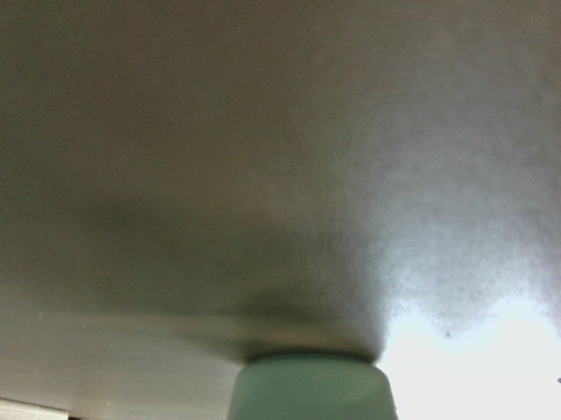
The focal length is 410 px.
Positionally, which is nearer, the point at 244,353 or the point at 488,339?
the point at 488,339

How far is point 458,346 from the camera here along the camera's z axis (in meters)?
0.12

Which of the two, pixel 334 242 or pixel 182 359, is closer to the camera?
pixel 334 242

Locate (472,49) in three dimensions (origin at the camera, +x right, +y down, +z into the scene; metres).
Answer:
(0.016, -0.014, 0.034)

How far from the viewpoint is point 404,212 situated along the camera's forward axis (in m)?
0.06

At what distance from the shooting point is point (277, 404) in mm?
121

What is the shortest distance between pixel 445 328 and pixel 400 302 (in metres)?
0.03

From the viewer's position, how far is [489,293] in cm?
8.3

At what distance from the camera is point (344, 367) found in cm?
13.0

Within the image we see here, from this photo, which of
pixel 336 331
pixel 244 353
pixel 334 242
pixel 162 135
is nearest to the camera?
pixel 162 135

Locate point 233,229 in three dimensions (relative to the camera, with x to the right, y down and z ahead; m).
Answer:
(-0.007, 0.003, 0.062)

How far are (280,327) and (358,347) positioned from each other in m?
0.03

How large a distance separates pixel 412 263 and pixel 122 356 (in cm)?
12.0

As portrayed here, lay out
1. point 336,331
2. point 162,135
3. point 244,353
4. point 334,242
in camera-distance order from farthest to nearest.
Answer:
point 244,353 > point 336,331 > point 334,242 > point 162,135

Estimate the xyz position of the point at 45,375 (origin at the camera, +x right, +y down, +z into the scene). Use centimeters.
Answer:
(-11.2, 7.9, 19.1)

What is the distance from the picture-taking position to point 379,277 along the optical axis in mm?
77

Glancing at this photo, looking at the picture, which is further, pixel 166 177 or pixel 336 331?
pixel 336 331

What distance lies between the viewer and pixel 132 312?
0.331 feet

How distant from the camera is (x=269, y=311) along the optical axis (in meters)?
0.10

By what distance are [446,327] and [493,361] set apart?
5.1 cm

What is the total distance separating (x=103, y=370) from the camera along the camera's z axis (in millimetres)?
175

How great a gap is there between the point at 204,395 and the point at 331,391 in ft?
0.47
